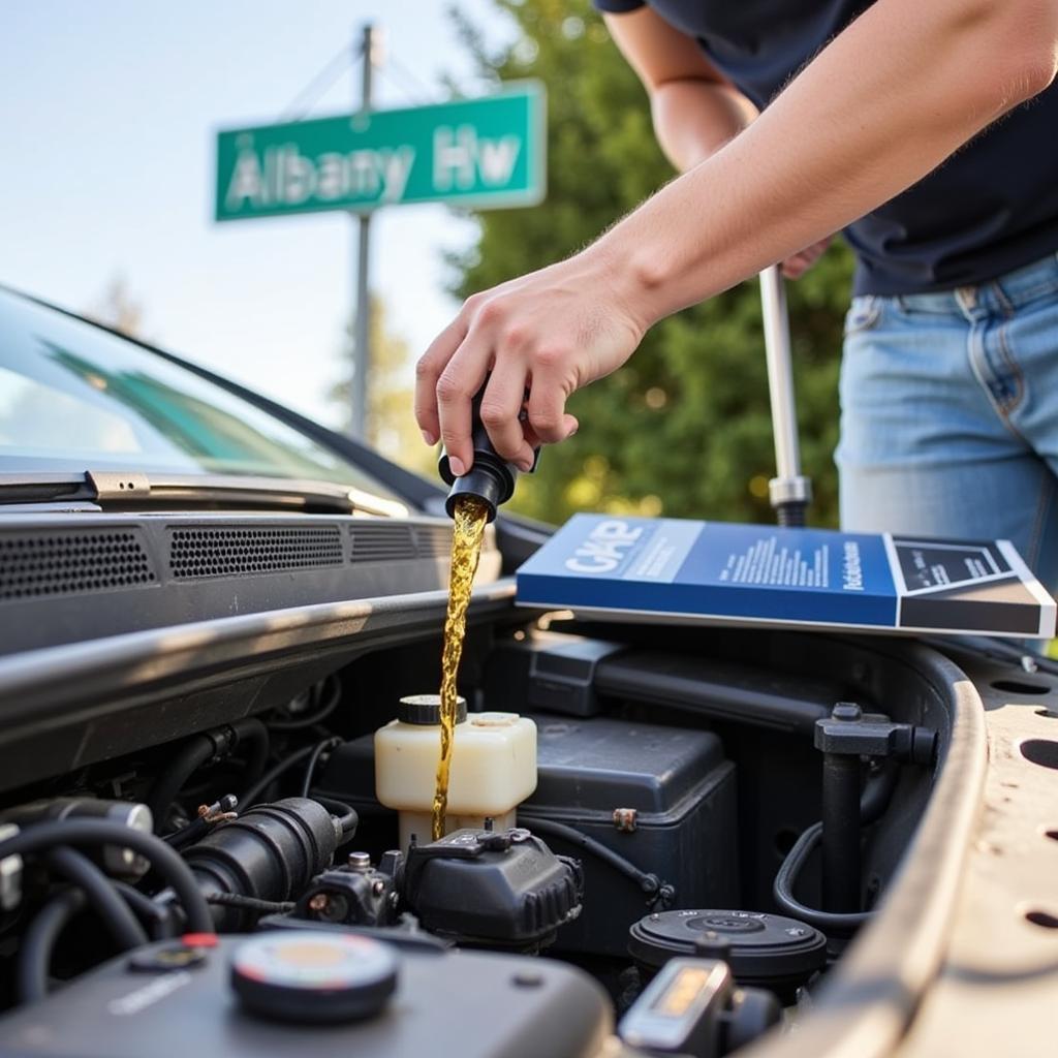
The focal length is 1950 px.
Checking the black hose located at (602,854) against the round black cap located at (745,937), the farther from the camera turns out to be the black hose.
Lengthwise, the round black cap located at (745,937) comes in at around 4.1 in.
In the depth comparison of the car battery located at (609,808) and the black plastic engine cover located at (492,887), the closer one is the black plastic engine cover.
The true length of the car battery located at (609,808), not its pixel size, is 10.3 in.
